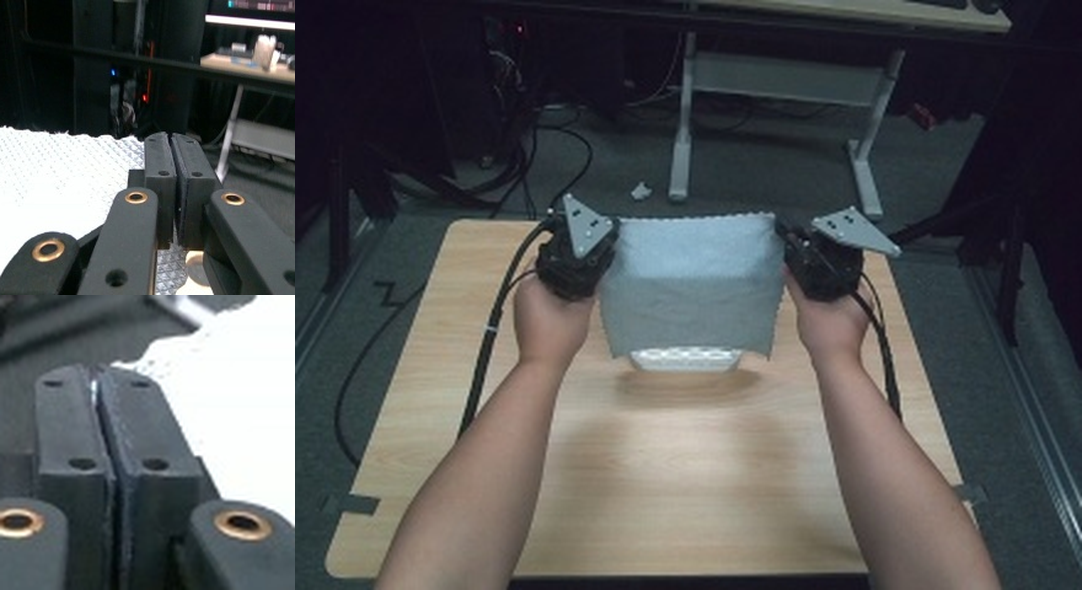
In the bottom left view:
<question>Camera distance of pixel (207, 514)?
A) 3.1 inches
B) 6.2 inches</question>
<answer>A)</answer>
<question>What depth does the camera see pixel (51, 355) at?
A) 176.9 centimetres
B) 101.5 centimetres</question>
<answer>A)</answer>
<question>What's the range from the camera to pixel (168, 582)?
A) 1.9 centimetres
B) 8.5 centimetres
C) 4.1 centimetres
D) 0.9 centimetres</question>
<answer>B)</answer>
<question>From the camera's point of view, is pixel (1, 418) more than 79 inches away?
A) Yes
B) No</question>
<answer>B)</answer>
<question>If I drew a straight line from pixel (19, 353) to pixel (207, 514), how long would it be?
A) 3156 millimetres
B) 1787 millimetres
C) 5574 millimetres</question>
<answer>B)</answer>
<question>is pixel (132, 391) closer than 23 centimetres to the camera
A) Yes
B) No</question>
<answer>A)</answer>
